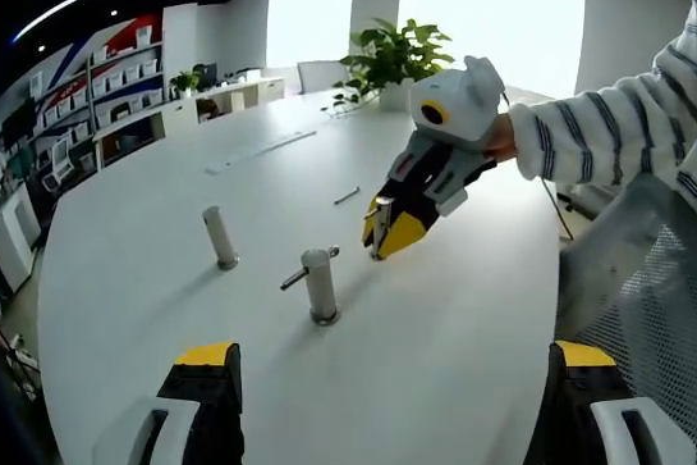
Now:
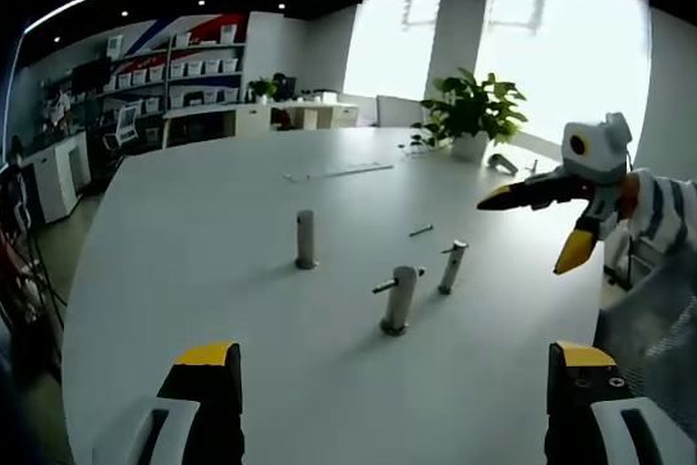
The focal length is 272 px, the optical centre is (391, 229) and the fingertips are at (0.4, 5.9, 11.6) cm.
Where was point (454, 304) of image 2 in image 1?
[390, 270]
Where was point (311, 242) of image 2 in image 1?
[226, 239]
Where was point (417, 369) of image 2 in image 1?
[358, 357]
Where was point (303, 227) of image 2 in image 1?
[212, 226]
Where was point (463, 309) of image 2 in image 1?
[401, 275]
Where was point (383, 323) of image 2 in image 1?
[312, 314]
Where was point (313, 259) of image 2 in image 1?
[234, 256]
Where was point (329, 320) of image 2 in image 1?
[257, 321]
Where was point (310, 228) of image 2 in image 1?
[219, 225]
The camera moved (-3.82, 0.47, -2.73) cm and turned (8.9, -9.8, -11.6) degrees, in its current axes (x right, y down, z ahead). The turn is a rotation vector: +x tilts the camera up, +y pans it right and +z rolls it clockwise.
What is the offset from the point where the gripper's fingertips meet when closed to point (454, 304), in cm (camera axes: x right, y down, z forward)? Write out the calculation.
Same point in image 1: (390, 270)
Lens distortion: too large to triangulate
Depth ≈ 28.3 cm
Right of the camera ≈ 6.9 cm
Down from the camera ≈ 8.2 cm
From the fingertips = (right, down, depth) - fingertips = (6.9, 8.2, 28.3) - (0.4, 5.9, 11.6) = (6.5, 2.3, 16.7) cm
If I closed now, would that point be between the fingertips? no
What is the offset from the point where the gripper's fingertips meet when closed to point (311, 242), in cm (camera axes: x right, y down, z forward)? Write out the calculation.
Same point in image 1: (226, 239)
Lens distortion: too large to triangulate
Depth ≈ 28.7 cm
Right of the camera ≈ -8.6 cm
Down from the camera ≈ 1.4 cm
From the fingertips = (right, down, depth) - fingertips = (-8.6, 1.4, 28.7) - (0.4, 5.9, 11.6) = (-9.0, -4.5, 17.1) cm
If I closed now, would that point be between the fingertips? no
